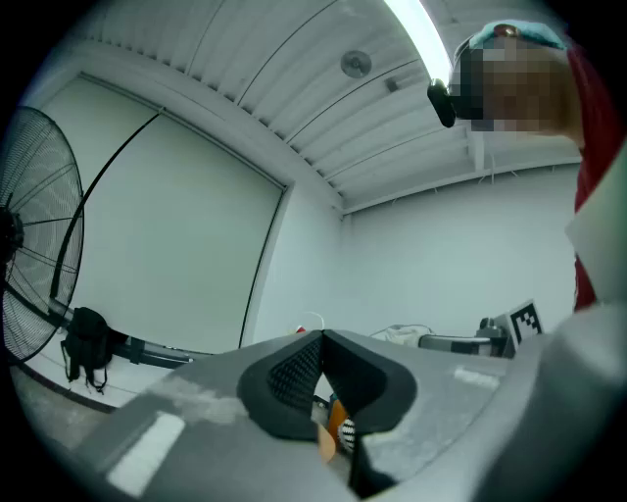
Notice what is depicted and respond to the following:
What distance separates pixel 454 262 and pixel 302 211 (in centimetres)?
175.6

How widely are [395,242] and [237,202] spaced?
183.7cm

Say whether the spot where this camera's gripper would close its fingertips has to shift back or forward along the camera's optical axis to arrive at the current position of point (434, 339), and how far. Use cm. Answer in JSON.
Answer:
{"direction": "forward", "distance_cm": 5.4}

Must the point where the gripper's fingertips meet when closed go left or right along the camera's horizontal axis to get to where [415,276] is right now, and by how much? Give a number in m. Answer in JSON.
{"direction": "right", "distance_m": 1.056}

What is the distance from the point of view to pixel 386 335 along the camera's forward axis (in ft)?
3.334

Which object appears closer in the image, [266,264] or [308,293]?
[266,264]

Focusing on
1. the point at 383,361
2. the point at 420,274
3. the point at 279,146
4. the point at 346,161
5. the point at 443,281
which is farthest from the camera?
the point at 346,161

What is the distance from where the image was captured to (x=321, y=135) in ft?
4.595

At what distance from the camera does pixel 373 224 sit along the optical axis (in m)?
2.003

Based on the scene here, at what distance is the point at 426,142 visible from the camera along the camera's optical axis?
1161mm

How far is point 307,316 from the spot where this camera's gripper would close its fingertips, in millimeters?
1566

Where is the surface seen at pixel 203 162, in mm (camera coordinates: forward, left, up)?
(1100, 1096, 878)

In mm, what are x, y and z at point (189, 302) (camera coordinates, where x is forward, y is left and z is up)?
(922, 994, -394)

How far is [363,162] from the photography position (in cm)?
161.6

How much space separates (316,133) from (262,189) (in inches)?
34.98

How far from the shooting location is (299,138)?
1473 millimetres

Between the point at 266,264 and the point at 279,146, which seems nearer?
the point at 266,264

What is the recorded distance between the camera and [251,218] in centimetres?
144.1

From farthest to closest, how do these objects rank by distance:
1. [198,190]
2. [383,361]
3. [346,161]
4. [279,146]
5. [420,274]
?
[346,161]
[279,146]
[420,274]
[198,190]
[383,361]

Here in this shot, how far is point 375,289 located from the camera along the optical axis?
1.642 meters

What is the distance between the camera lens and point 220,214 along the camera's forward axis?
1.215 m

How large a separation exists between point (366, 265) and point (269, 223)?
1287 millimetres

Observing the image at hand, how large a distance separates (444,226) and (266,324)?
6.843 feet

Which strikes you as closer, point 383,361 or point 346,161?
point 383,361

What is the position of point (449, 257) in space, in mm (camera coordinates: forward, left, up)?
(1222, -1368, -51)

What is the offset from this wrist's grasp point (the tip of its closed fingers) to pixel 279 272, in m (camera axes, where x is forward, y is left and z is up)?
(1.269, 0.355, -0.135)

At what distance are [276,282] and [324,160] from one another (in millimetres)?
1572
